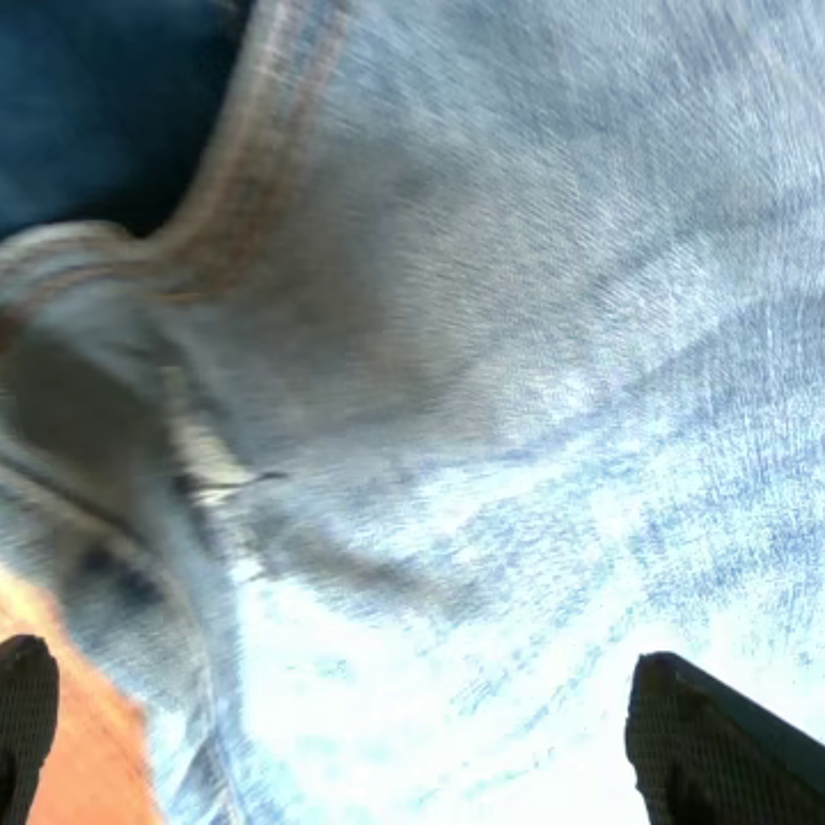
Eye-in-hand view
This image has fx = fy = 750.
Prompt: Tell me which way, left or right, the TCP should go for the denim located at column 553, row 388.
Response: right

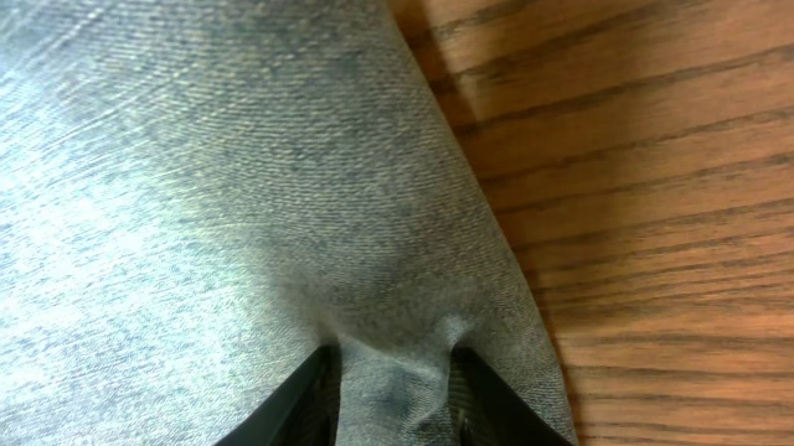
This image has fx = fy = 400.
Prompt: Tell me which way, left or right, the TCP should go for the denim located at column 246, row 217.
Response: left

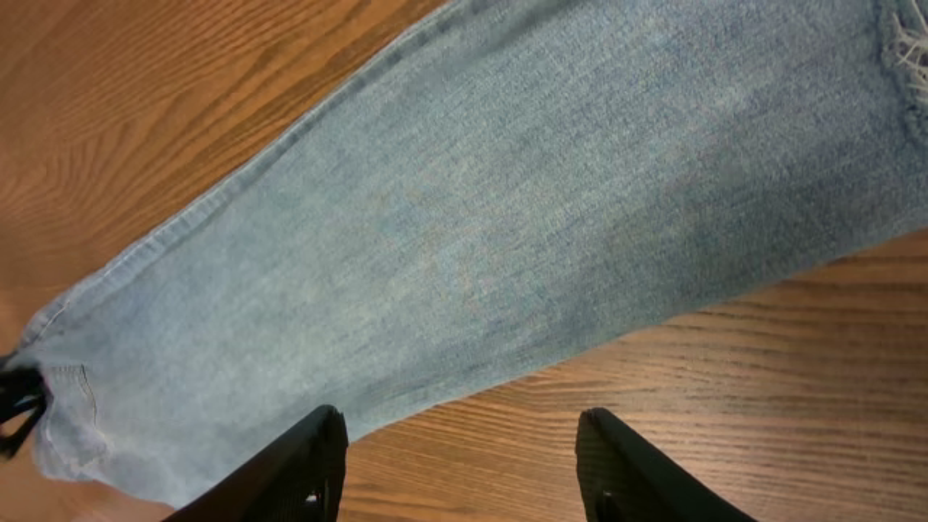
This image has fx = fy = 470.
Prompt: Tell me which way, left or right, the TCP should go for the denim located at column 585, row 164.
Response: right

